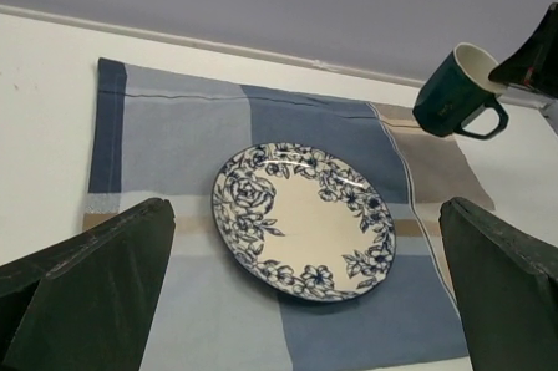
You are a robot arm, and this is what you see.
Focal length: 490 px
Input: Before the grasp: does the plate fit within a 9 cm grip aperture? Write 1 for yes and 0 for no.
Output: 0
Input: Does the mug fit in 7 cm of space side to side? Write 1 for yes and 0 for no.
Output: 0
Input: depth from camera for the cloth
[centimetres] A rough figure will do.
Output: About 57 cm.
Input: From the camera, how far is the plate, in centimetres? A rough figure will do.
Output: About 55 cm.
